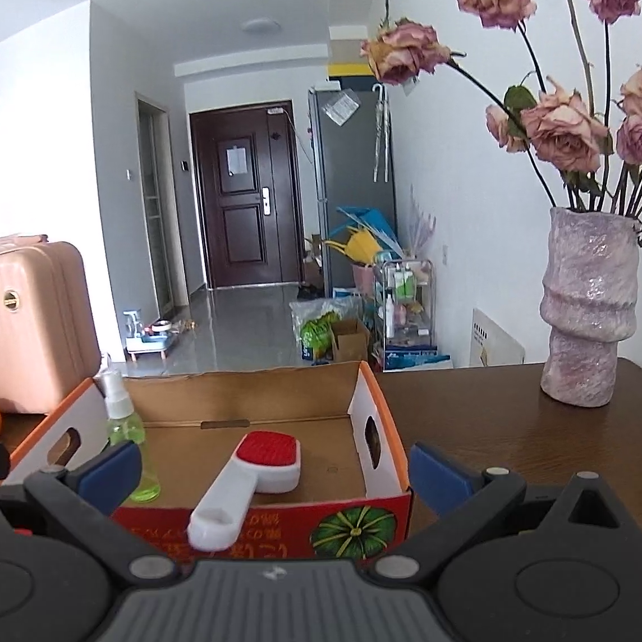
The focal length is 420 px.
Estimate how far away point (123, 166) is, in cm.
287.1
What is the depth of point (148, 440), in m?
0.462
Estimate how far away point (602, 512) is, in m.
0.062
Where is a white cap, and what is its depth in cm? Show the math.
Pixel: (117, 398)
Edges: (111, 368), (122, 418)
Span in the image = sqrt((122 - 111)^2 + (418 - 368)^2) = 51 px
Actual span: about 4.2 cm
Depth = focal length * actual span / span in the image = 420 * 4.2 / 51 = 34.6 cm
